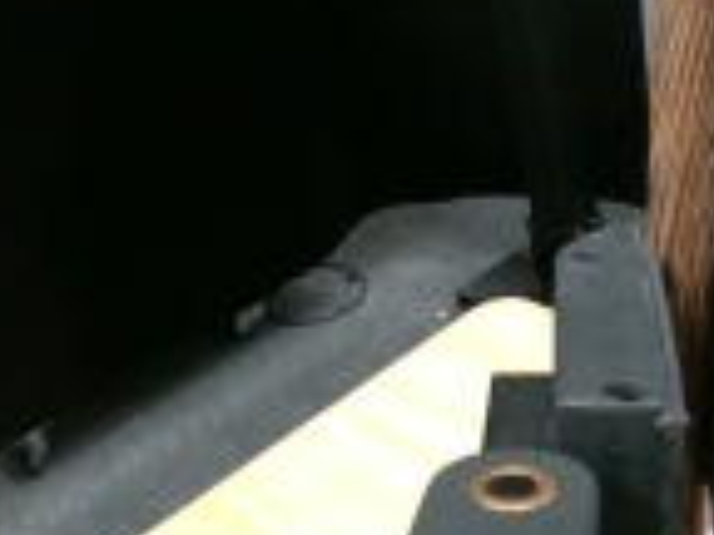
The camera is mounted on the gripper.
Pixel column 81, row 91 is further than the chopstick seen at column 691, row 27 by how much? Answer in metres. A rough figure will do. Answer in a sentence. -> Measured from the camera, pixel column 81, row 91 sits behind the chopstick seen at column 691, row 27 by 1.4m.
